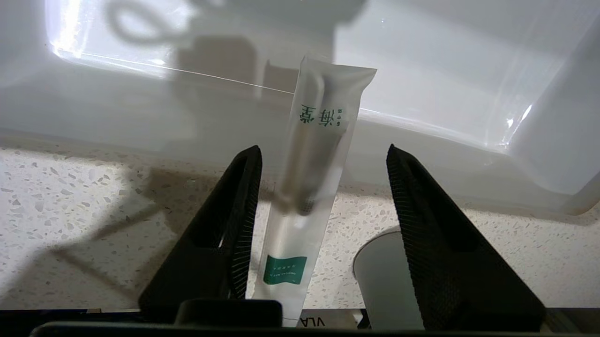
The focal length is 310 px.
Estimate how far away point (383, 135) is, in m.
0.302
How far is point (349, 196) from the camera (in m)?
0.204
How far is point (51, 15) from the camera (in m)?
0.217
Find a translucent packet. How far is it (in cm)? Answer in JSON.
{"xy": [332, 84], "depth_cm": 14.7}
